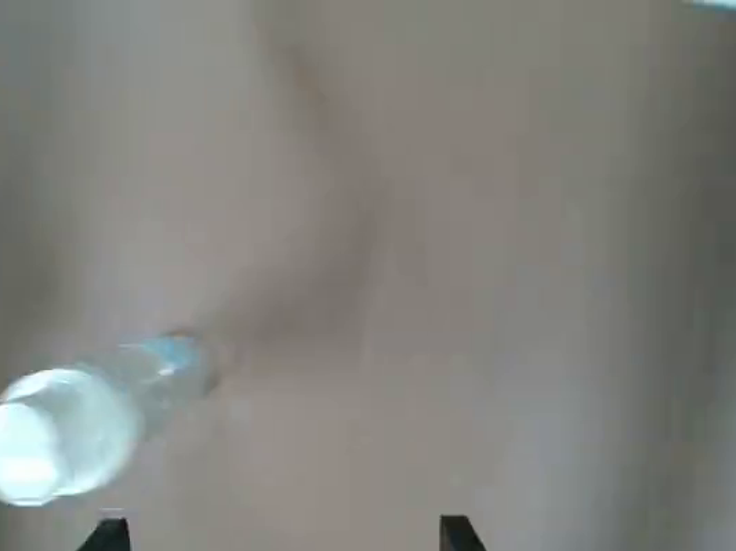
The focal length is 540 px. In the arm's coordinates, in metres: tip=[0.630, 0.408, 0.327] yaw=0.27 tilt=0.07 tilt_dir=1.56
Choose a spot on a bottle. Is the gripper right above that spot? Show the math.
Bottle: pixel (84, 423)
Spot straight below the gripper: (304, 377)
Offset right in the picture ≈ -0.104 m
Offset up in the picture ≈ 0.007 m, ignoring height (the point only appears below the landing spot because of the viewpoint)
Picture right, in the arm's axes = (cos(yaw), sin(yaw)) = (cos(0.27), sin(0.27)) = (0.964, 0.267)
Picture up, in the arm's axes = (-sin(yaw), cos(yaw)) = (-0.267, 0.964)
Move = offset right · picture right + offset up · picture up = -0.104 · (0.964, 0.267) + 0.007 · (-0.267, 0.964) = (-0.102, -0.021) m
Target = tip + move = (0.630, 0.408) + (-0.102, -0.021) = (0.528, 0.387) m
Length of the move = √((-0.102)² + (-0.021)²) = 0.104 m
Lined up (within 0.02 m)? 0.104 ≥ 0.02, so no
